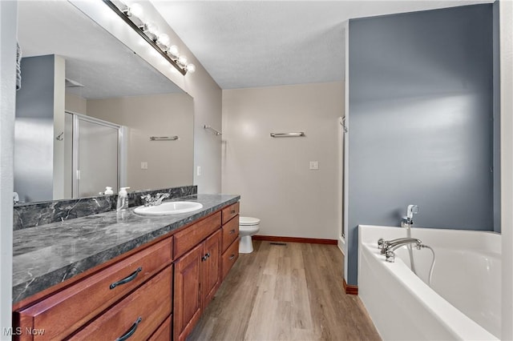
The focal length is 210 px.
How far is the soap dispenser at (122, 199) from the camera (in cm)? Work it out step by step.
Opposite edges: (123, 187), (121, 210)
True span: about 15.7 cm
Span in the image = sqrt((123 - 121)^2 + (210 - 187)^2) = 23 px
Depth = focal length * true span / span in the image = 210 * 15.7 / 23 = 143.3 cm
